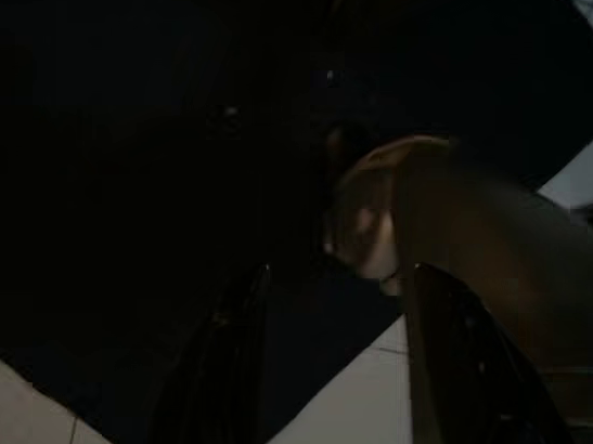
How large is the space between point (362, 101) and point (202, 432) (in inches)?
22.06

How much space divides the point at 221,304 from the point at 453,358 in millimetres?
48

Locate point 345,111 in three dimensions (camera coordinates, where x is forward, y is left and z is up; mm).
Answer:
(579, -65, 148)

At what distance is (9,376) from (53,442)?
0.384 ft

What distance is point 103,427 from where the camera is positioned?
62.0 cm

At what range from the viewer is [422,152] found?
25.6 cm

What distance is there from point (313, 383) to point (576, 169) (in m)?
0.527

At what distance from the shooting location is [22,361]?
1.918 feet

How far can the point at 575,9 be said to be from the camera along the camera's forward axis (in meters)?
0.611

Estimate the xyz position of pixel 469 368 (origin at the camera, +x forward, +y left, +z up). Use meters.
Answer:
(0.077, -0.032, -0.027)

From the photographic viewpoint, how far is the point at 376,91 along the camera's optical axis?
58.5 centimetres

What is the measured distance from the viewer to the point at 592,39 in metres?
0.626

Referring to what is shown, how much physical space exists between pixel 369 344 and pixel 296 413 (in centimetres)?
15.5

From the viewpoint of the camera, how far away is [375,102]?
1.924 ft

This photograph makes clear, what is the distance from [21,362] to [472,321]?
666 millimetres

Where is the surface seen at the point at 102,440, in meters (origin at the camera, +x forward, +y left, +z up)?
(0.625, 0.280, -0.316)

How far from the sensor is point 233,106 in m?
0.559

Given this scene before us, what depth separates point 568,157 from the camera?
2.123 feet
